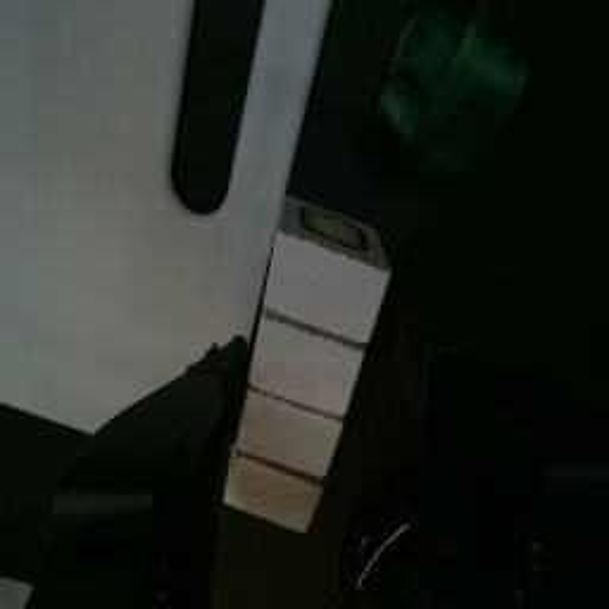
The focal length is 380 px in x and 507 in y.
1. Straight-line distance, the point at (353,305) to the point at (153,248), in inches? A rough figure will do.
3 in.
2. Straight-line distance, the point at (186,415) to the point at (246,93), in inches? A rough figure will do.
3 in.
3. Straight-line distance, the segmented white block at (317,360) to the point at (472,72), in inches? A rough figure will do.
3 in.
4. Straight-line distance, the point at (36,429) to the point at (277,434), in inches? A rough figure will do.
5 in.
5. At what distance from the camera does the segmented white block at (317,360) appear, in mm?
115 mm.
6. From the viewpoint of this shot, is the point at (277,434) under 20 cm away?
Yep.
